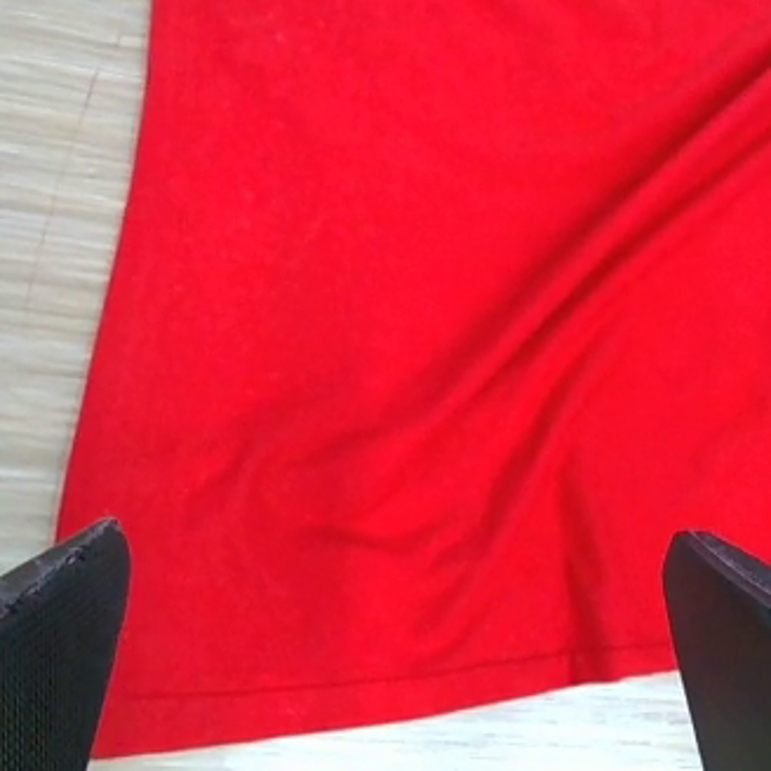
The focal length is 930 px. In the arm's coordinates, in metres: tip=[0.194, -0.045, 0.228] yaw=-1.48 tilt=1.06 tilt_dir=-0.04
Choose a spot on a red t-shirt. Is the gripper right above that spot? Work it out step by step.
Red t-shirt: at (588, 215)
Where the gripper would land: (283, 579)
Offset right in the image ≈ 0.131 m
Offset up in the image ≈ 0.160 m
Image right, in the arm's axes = (cos(yaw), sin(yaw)) = (cos(-1.48), sin(-1.48)) = (0.091, -0.996)
Image up, in the arm's axes = (-sin(yaw), cos(yaw)) = (0.996, 0.091)
Move = offset right × image right + offset up × image up = 0.131 × (0.091, -0.996) + 0.160 × (0.996, 0.091) = (0.171, -0.116) m
Goal = tip + move = (0.194, -0.045) + (0.171, -0.116) = (0.365, -0.161) m
Length of the move = √(0.171² + (-0.116)²) = 0.207 m
Lined up (within 0.02 m)? 0.207 ≥ 0.02, so no
